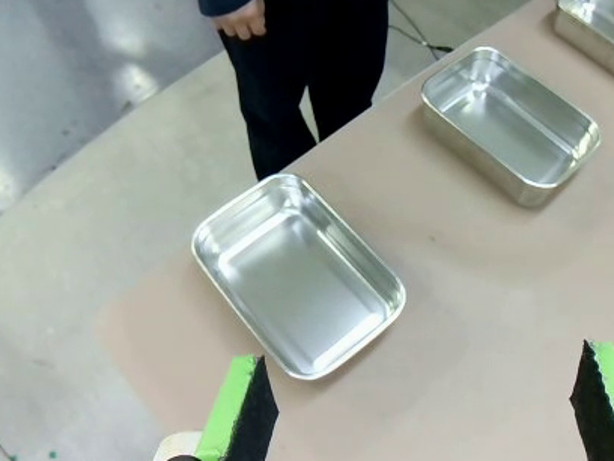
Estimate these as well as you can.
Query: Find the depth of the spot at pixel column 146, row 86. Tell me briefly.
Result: About 1.88 m.
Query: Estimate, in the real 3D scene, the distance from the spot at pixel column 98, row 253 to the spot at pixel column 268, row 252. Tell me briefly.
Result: Somewhere around 1.21 m.
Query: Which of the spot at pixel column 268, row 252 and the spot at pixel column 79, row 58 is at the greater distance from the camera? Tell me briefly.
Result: It would be the spot at pixel column 79, row 58.
